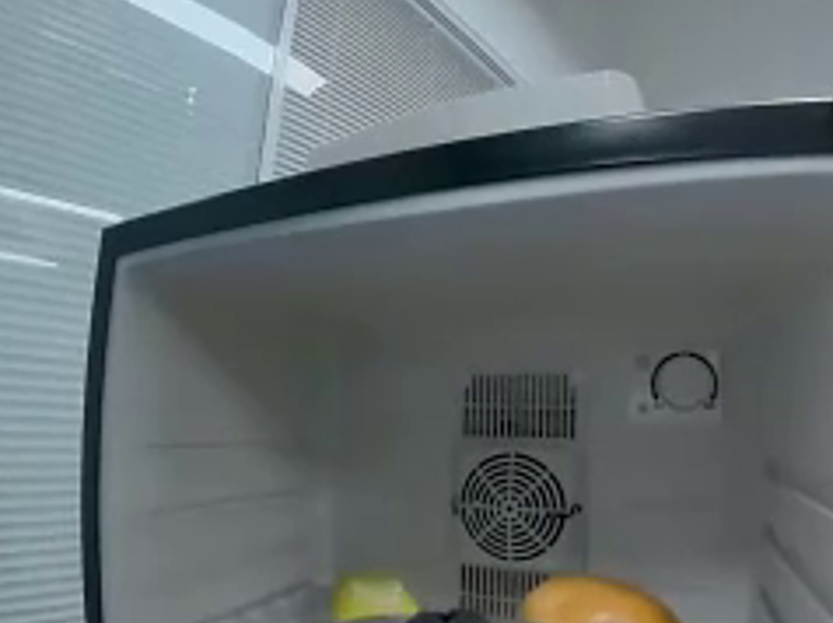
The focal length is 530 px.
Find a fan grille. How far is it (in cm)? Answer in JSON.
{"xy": [516, 512], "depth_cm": 38.0}
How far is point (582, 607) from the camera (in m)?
0.251
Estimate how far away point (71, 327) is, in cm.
72.2
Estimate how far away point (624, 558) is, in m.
0.356
